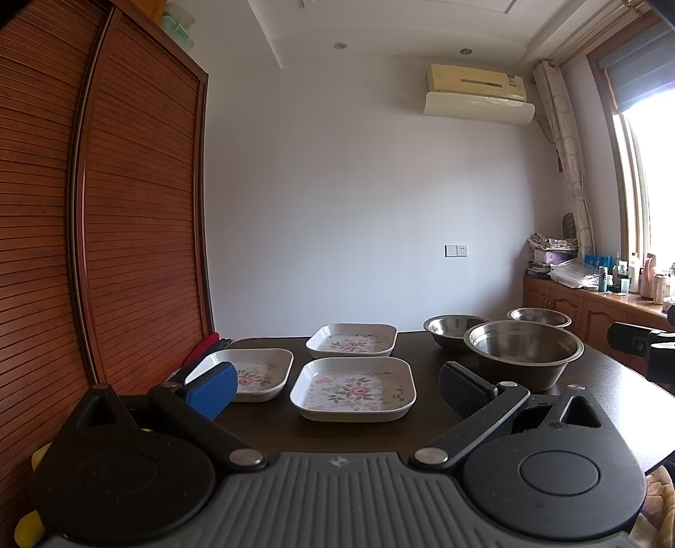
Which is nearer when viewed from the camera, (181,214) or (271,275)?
(181,214)

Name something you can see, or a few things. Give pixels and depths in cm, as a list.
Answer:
- slatted wooden wardrobe (127,232): 80.8 cm
- dark wooden table (426,350): 51.4 cm

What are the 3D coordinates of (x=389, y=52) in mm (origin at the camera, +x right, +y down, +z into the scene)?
(363, -1840, 1876)

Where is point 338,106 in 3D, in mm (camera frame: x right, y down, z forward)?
(-23, -1388, 2055)

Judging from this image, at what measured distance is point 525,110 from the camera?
173.8 cm

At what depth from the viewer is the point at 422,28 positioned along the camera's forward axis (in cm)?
153.9

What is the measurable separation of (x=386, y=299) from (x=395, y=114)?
4.505ft

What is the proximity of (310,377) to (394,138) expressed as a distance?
2093 millimetres

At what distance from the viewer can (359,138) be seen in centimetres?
208.8

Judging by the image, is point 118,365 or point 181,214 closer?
point 118,365

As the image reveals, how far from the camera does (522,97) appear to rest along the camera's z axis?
174.9 cm

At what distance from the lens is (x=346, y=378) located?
0.430 meters

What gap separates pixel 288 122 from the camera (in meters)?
2.100

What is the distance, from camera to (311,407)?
0.358 metres

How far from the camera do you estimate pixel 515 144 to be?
1987 mm

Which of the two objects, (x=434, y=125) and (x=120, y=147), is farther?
(x=434, y=125)

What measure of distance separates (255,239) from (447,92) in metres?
1.774

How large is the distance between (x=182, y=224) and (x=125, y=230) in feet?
1.217
